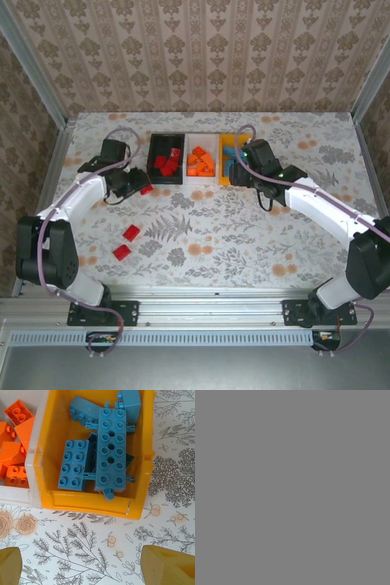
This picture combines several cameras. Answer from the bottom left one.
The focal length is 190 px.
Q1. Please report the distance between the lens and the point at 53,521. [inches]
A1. That's 10.1in.

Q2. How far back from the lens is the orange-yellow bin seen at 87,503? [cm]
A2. It's roughly 21.9cm from the lens.

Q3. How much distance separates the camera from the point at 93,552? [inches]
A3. The depth is 9.5in.

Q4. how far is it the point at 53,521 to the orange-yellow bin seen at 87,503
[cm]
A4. Somewhere around 6.7cm.

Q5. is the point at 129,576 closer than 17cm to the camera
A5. No.

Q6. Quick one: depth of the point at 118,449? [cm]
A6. Depth: 20.5cm.

